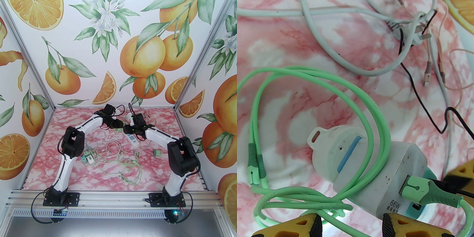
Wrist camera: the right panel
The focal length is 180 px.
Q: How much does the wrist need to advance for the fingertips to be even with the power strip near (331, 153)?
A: 4.4 cm
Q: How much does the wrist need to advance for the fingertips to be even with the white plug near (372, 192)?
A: 0.8 cm
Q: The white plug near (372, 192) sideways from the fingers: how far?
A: right by 1.7 cm
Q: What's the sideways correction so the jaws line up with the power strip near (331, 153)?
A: left by 0.7 cm
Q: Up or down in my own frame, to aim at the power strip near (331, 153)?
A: up
